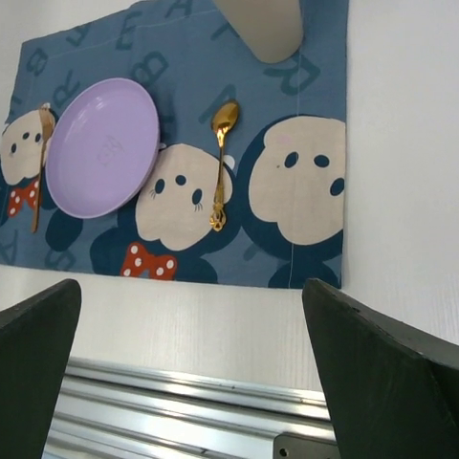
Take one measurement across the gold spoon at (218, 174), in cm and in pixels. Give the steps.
True span ≈ 15.3 cm
Edges: (212, 226), (227, 102)
Span in pixels = √((227 - 212)² + (226 - 102)²) = 125 px
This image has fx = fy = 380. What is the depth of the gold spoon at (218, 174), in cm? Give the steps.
Distance from the camera = focal length × true span / span in pixels = 380 × 15.3 / 125 = 46.5 cm
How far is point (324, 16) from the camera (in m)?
0.42
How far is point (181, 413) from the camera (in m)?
0.40
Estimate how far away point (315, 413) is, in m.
0.34
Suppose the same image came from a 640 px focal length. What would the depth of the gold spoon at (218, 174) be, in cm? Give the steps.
Distance from the camera = focal length × true span / span in pixels = 640 × 15.3 / 125 = 78.3 cm
